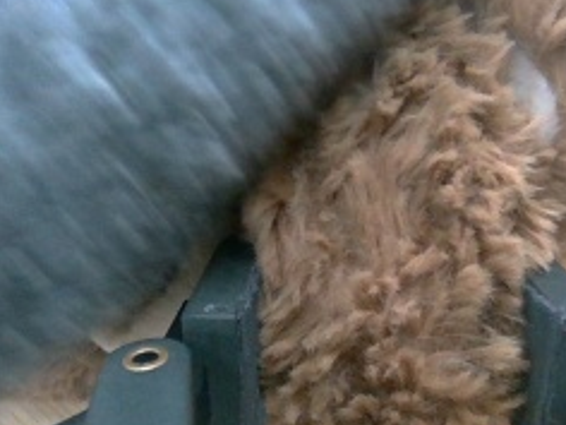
### How far back from the lens is the blurred grey garment at pixel column 3, row 169? A rough figure will do. Reply in plain English.
Close to 93mm.

### Let me know how far beyond the spot at column 461, row 229 the spot at column 214, row 238 sits along the viewing direction. A rough figure will do. Reply in plain English.
26mm, approximately.

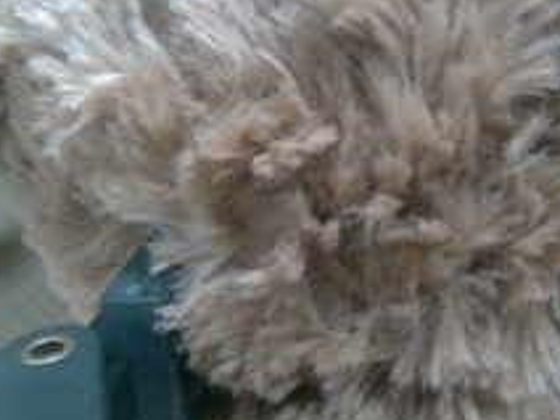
### How far back from the lens is the spot at column 458, row 336? A rough figure will do. Reply in plain English.
Close to 66mm.

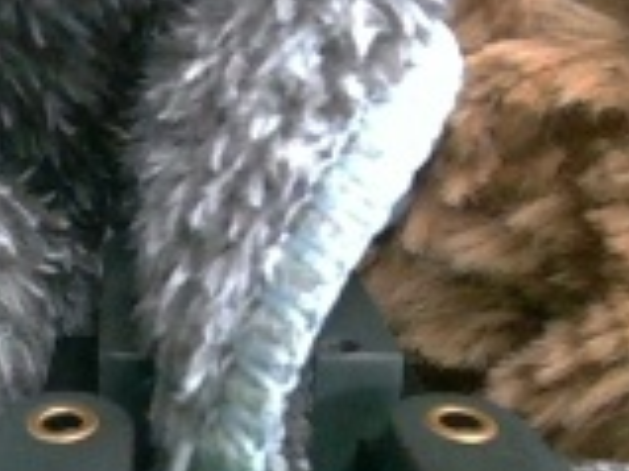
### How far back from the lens is the stitched pale blue-green hem at pixel column 270, row 409? A rough figure will do. Reply in plain English.
Close to 75mm.

